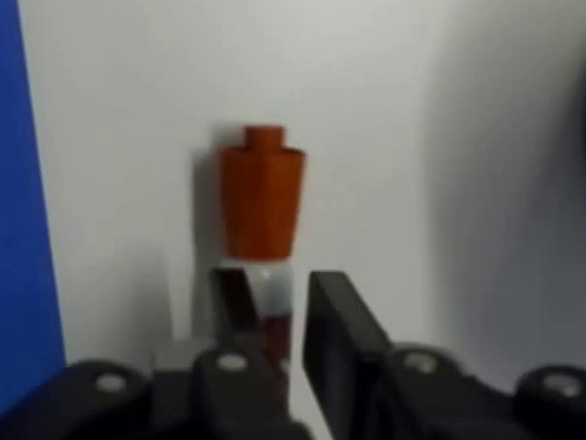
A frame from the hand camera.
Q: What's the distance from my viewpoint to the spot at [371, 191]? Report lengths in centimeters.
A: 20.3 cm
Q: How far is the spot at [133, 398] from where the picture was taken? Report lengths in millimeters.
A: 114 mm
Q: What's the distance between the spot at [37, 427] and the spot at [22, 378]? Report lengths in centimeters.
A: 8.5 cm
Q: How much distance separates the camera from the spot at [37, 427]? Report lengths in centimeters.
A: 10.5 cm
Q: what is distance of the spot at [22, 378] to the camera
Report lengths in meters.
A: 0.185 m
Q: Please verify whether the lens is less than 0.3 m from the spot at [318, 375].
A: yes
